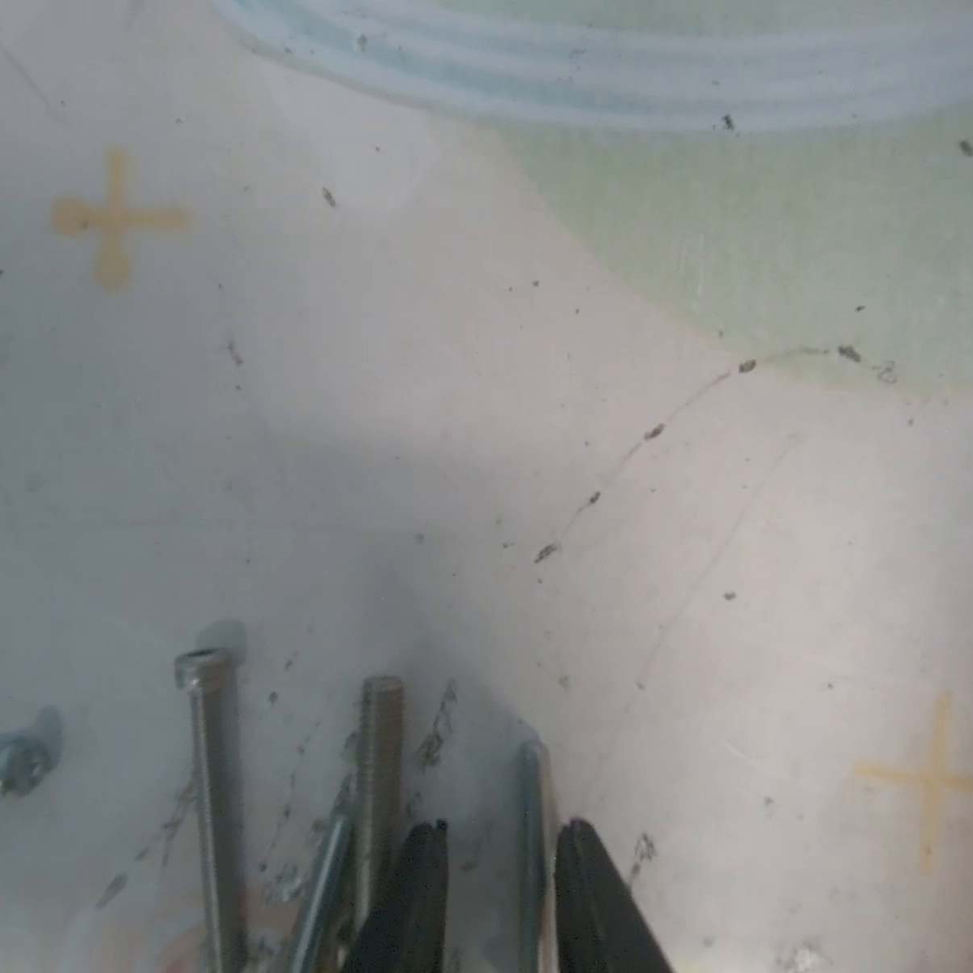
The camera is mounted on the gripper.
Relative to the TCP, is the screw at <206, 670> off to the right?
no
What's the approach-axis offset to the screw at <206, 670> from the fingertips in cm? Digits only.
1.1
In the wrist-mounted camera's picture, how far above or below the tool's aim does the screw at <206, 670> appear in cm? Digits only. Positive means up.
+2.4
